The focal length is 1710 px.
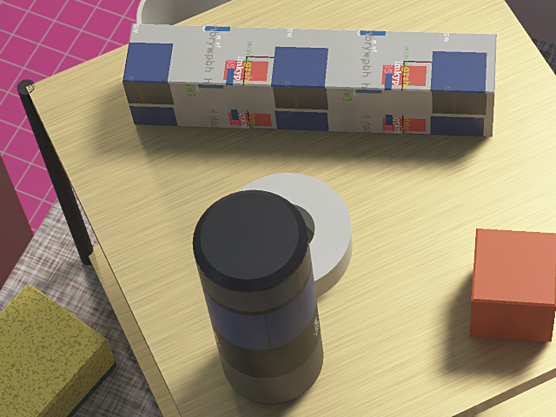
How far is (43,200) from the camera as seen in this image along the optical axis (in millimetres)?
2221

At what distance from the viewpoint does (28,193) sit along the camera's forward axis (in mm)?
2228

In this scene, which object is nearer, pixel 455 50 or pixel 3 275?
pixel 455 50

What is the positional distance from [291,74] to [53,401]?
28.9cm

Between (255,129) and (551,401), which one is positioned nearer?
(255,129)

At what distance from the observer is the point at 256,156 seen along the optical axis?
3.136ft

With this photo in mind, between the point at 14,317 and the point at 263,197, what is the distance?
372 mm

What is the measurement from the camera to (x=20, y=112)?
2293 millimetres

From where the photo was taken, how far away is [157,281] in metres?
0.921

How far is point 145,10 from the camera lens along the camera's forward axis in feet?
3.762

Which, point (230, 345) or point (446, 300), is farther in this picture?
point (446, 300)

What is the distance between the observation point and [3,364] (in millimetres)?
1095

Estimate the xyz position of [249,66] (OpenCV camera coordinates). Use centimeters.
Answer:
(-1.5, -7.7, 93.3)

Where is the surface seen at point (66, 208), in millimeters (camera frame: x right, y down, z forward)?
(-136, 0, 1103)

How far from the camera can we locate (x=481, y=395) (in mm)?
873

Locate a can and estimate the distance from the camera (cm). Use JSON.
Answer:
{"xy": [261, 294], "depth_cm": 77.0}

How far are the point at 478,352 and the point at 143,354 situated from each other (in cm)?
30.3

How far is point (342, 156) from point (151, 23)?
26.1cm
